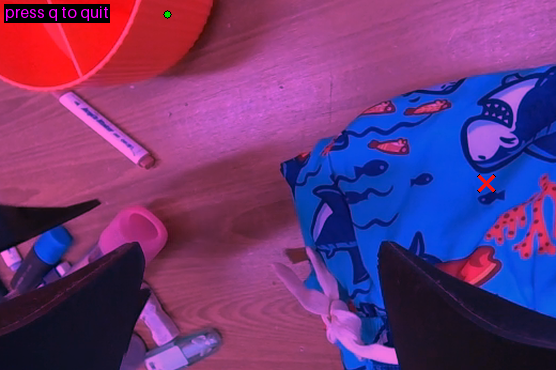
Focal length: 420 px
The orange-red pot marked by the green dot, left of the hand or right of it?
Left for the orange-red pot marked by the green dot.
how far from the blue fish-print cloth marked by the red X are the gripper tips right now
Close to 12.8cm.
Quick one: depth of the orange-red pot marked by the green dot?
About 21.6cm from the camera.
